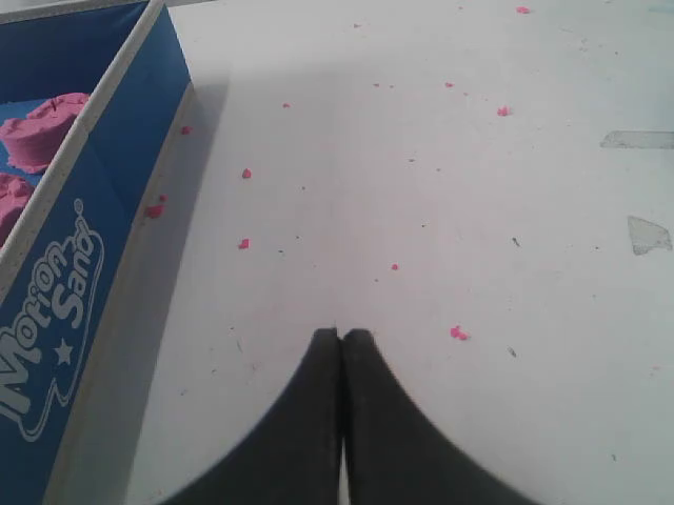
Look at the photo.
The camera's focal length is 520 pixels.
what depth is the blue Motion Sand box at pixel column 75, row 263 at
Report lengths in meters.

0.269

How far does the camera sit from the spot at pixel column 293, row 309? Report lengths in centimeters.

28.8

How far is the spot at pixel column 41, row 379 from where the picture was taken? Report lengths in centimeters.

23.5

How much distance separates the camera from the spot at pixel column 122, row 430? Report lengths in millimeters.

251

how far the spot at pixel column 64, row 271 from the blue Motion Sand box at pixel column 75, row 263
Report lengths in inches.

0.4

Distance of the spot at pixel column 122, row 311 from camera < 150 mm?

no

